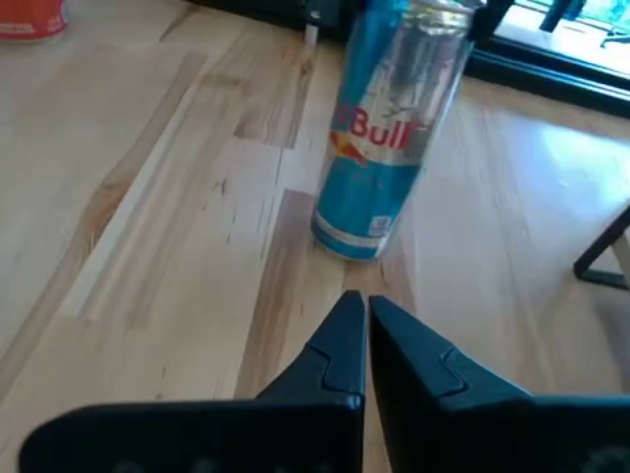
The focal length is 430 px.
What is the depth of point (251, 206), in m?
0.261
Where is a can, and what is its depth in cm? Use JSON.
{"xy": [410, 45], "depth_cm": 16.8}
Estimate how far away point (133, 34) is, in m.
0.350
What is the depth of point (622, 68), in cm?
49.5
